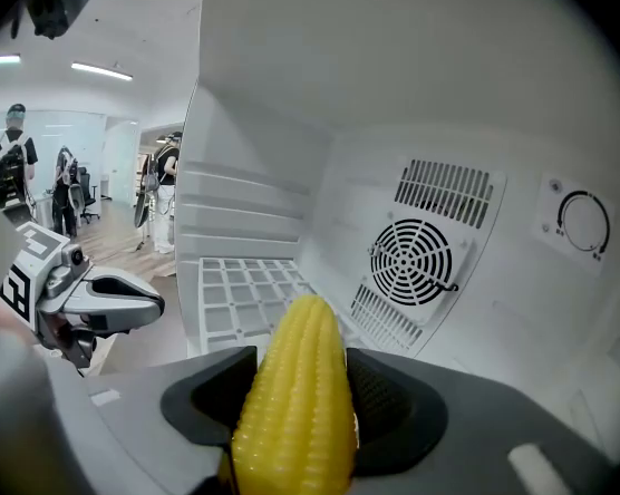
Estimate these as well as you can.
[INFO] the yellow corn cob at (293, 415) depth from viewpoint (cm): 6
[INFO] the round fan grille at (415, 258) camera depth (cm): 14
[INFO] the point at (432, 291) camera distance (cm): 13
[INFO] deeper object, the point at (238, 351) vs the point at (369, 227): point at (369, 227)
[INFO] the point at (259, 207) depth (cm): 23
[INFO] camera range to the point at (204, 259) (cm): 21
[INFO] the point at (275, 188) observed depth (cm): 23
